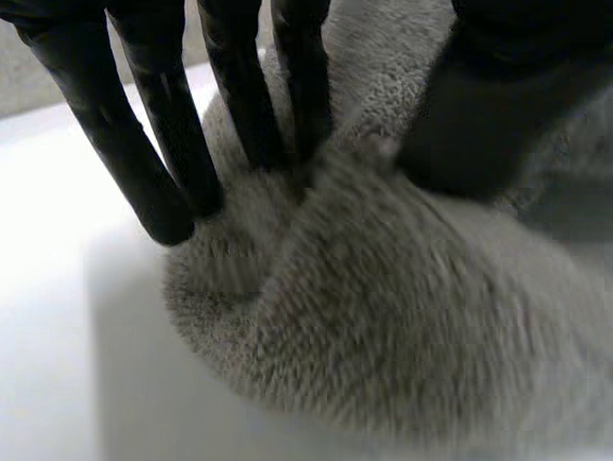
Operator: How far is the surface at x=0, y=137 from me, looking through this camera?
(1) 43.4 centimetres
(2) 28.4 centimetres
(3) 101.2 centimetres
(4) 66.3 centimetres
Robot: 1
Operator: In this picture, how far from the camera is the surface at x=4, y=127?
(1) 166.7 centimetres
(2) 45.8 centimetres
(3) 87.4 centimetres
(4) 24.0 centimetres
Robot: 2
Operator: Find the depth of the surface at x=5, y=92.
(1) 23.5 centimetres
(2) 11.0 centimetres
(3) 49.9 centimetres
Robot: 3
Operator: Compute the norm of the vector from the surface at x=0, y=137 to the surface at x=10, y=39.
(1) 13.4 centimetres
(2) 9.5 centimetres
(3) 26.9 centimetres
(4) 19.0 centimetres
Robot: 1
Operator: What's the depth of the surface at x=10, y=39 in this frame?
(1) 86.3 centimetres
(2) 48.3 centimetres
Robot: 2
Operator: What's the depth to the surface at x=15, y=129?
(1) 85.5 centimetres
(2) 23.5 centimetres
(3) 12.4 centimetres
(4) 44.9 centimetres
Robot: 4
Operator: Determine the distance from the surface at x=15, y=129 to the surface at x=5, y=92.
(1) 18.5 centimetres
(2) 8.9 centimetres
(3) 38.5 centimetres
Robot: 2
